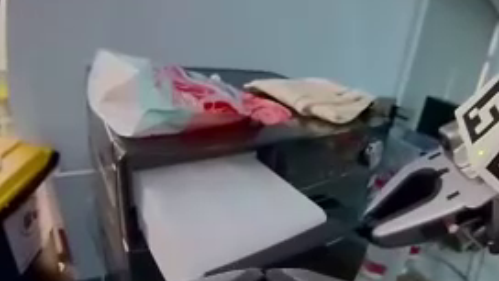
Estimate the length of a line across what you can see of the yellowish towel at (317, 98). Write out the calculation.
Actual size ~ 23.8 cm
Edge pixels: (253, 81), (363, 110)
Size in pixels = sqrt((363 - 253)**2 + (110 - 81)**2) = 114 px
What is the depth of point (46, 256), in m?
0.804
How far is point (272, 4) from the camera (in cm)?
113.7
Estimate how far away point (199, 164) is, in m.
0.348
